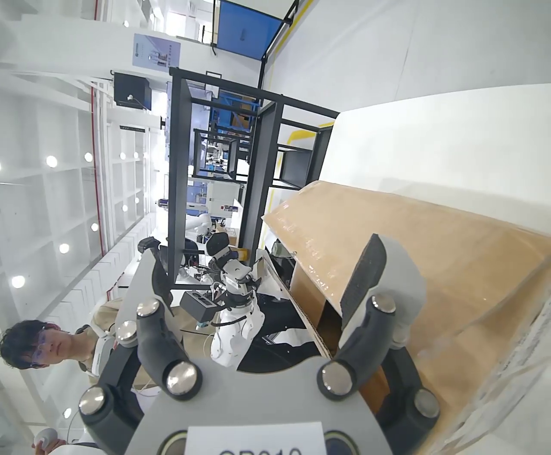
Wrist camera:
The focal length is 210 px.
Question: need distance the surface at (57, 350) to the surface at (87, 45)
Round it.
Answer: They're about 175 inches apart.

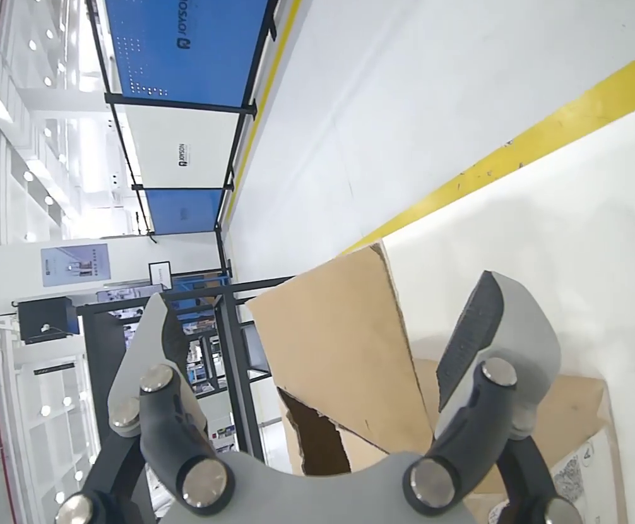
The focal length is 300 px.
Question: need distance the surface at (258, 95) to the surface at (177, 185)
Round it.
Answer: They're about 56 inches apart.

